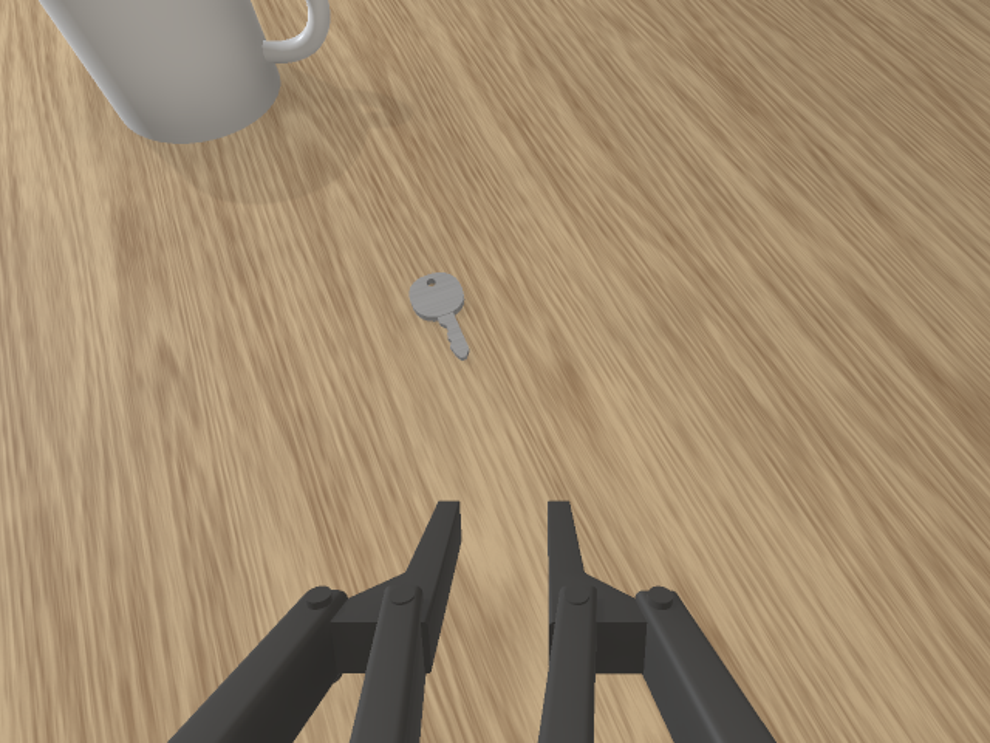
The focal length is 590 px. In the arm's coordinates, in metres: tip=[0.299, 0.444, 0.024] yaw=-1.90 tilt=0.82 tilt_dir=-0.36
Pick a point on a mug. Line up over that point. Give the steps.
Mug: pixel (183, 61)
Going straight down, the gripper lands at: (509, 568)
Gap right in the picture ≈ -0.148 m
Gap up in the picture ≈ 0.205 m
Picture right, in the arm's axes = (cos(yaw), sin(yaw)) = (cos(-1.90), sin(-1.90)) = (-0.323, -0.946)
Picture up, in the arm's axes = (-sin(yaw), cos(yaw)) = (0.946, -0.323)
Move = gap right × picture right + gap up × picture up = -0.148 × (-0.323, -0.946) + 0.205 × (0.946, -0.323) = (0.242, 0.074) m
New position = tip + move = (0.299, 0.444) + (0.242, 0.074) = (0.541, 0.518) m
Length of the move = √(0.242² + 0.074²) = 0.253 m
Lined up before the move (within 0.02 m)? 0.253 ≥ 0.02, so no
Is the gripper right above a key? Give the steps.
Key: pixel (441, 307)
Going straight down, the gripper lands at: (509, 568)
Gap right in the picture ≈ -0.031 m
Gap up in the picture ≈ 0.103 m
Picture right, in the arm's axes = (cos(yaw), sin(yaw)) = (cos(-1.90), sin(-1.90)) = (-0.323, -0.946)
Picture up, in the arm's axes = (-sin(yaw), cos(yaw)) = (0.946, -0.323)
Move = gap right × picture right + gap up × picture up = -0.031 × (-0.323, -0.946) + 0.103 × (0.946, -0.323) = (0.107, -0.004) m
New position = tip + move = (0.299, 0.444) + (0.107, -0.004) = (0.406, 0.440) m
Length of the move = √(0.107² + (-0.004)²) = 0.107 m
Lined up (within 0.02 m)? 0.107 ≥ 0.02, so no
